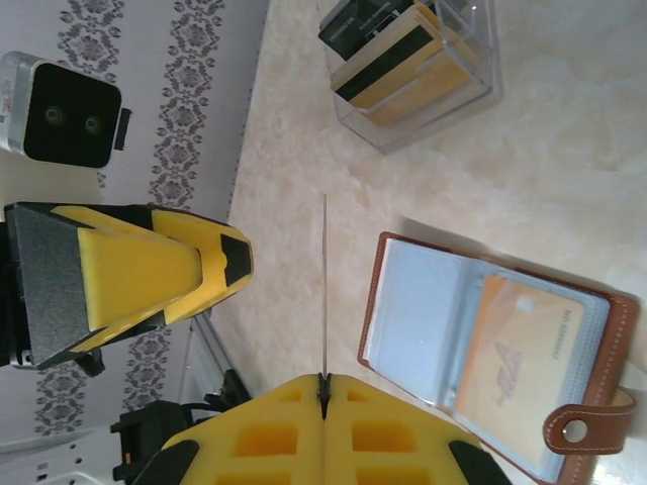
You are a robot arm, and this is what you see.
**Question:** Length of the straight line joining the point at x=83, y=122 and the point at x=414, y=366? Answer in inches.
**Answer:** 9.1

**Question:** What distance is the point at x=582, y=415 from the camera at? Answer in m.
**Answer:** 0.150

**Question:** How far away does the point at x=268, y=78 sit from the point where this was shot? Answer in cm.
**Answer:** 52.2

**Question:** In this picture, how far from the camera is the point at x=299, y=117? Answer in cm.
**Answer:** 44.4

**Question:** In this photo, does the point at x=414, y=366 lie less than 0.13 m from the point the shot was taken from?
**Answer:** No

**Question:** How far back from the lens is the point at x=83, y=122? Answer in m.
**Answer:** 0.182

